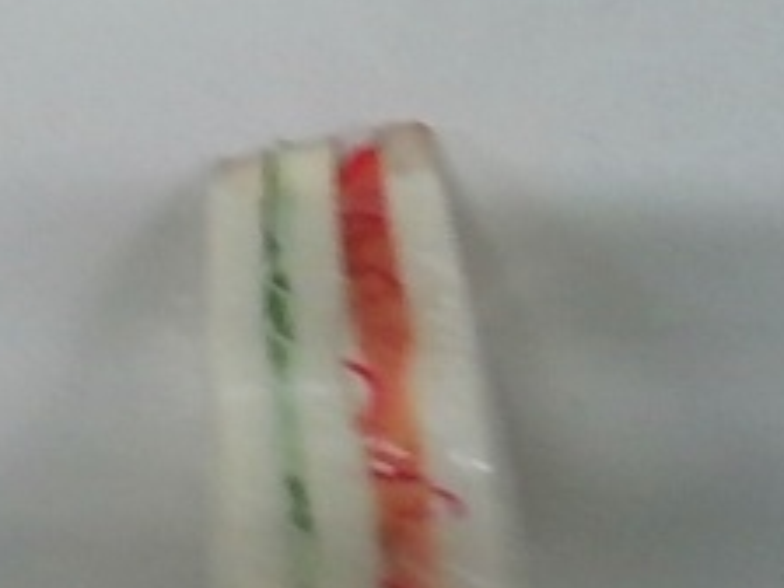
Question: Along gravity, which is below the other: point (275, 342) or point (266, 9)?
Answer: Point (266, 9)

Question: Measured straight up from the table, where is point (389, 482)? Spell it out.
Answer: Seven centimetres

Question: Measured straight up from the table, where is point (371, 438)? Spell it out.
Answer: Seven centimetres

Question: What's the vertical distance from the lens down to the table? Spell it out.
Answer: Thirty centimetres

